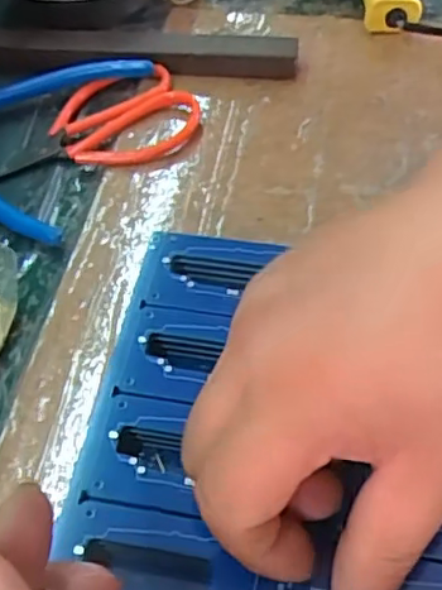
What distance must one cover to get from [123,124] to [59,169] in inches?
1.71

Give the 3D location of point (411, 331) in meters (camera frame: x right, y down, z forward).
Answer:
(0.049, 0.009, 0.187)

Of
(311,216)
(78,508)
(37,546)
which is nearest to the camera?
(37,546)

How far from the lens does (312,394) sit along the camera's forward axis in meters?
0.185

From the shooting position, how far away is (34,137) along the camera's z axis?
395 millimetres

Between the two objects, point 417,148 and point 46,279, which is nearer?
point 46,279

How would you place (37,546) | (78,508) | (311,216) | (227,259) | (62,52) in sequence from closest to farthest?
(37,546) → (78,508) → (227,259) → (311,216) → (62,52)

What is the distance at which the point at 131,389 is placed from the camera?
0.273 m

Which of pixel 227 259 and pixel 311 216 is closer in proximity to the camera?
pixel 227 259

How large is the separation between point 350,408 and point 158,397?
103 mm

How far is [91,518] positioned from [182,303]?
0.093 m

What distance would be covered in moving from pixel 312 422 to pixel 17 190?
240mm

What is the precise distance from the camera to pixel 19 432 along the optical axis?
0.284 m

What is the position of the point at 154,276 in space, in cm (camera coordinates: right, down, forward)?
(-2.8, -0.8, 30.6)

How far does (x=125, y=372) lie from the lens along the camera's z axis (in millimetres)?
278

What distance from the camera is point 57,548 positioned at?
0.785 ft

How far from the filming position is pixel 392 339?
7.33 inches

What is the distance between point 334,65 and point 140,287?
0.666ft

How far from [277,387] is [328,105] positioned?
0.248 meters

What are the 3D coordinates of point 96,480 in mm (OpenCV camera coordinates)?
(-43, 64, 252)

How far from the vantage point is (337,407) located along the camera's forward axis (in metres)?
0.186

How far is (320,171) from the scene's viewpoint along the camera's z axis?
36.4 centimetres

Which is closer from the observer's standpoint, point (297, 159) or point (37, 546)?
point (37, 546)
